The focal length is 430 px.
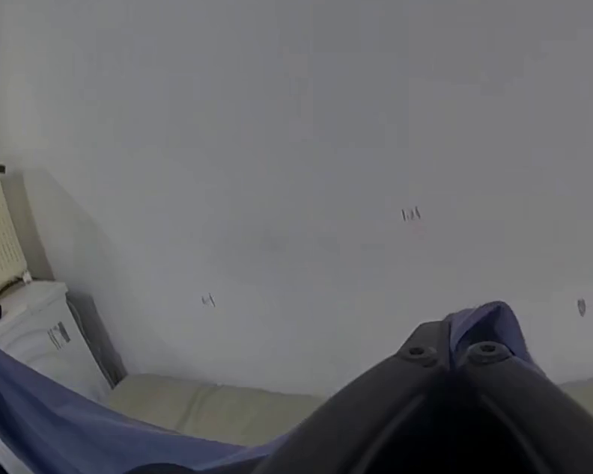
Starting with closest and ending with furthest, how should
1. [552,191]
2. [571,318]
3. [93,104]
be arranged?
[552,191] → [571,318] → [93,104]

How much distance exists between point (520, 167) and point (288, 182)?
512 millimetres

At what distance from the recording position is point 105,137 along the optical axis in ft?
4.041

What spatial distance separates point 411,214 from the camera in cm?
87.2

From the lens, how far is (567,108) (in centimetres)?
64.6

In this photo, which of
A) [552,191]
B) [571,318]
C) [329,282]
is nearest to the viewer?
[552,191]

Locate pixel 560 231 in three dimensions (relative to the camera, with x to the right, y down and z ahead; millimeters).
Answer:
(523, 5, 741)

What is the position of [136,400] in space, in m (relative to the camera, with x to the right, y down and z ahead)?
(-0.541, 0.524, 1.302)

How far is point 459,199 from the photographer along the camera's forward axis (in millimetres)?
812

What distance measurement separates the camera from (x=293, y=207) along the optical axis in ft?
3.270

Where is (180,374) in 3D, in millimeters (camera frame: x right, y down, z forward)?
(-434, 484, 1483)

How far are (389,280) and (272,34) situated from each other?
607 millimetres

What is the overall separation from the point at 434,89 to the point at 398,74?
0.079m

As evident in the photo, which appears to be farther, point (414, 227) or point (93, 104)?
point (93, 104)

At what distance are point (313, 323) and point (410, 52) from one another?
0.698 m

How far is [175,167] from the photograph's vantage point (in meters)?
1.127

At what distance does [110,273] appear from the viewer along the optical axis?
4.779ft

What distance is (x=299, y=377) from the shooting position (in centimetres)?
120.4

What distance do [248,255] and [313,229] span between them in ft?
0.690

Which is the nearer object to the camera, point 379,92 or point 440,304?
point 379,92

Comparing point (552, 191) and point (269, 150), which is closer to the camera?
point (552, 191)

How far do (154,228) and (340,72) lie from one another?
731 millimetres

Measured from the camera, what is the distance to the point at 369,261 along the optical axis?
3.146ft
